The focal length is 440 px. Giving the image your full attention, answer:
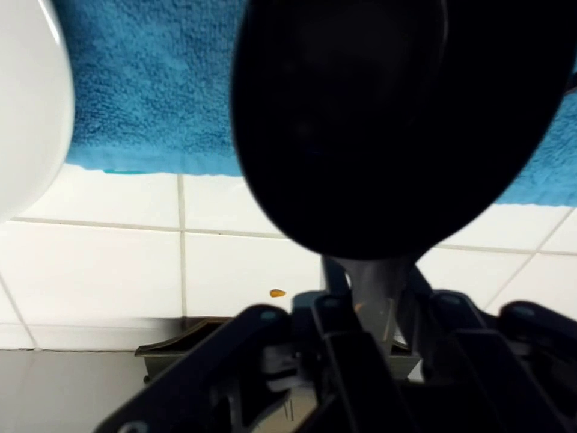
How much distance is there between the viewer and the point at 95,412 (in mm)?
309

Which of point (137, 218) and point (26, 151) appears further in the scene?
point (137, 218)

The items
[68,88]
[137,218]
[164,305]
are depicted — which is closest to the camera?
[68,88]

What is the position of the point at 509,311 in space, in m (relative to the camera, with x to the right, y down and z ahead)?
(0.059, 0.025, 0.117)

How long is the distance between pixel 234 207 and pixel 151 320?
135 millimetres

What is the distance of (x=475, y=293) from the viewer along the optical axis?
31.2cm

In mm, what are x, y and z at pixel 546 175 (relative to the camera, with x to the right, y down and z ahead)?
(128, -20, 219)

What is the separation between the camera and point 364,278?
0.428ft

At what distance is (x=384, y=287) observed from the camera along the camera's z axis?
0.131 metres

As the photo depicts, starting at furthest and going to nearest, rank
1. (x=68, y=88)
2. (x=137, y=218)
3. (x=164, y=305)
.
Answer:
(x=164, y=305), (x=137, y=218), (x=68, y=88)

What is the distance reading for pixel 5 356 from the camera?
0.327 metres

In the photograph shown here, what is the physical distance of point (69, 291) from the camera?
0.949 feet

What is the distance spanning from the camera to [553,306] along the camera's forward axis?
0.328m

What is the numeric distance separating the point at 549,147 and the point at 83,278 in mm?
271

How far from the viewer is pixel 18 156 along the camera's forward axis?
0.585 ft

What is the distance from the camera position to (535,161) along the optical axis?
0.213 m

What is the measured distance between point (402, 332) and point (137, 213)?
15.7 centimetres

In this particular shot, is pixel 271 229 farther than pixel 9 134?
Yes

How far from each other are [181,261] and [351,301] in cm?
16.8

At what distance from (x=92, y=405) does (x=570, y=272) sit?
0.342 meters

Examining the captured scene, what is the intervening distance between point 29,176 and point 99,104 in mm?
42

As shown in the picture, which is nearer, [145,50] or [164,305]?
[145,50]

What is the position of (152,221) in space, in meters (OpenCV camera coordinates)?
(-0.075, 0.003, 0.243)
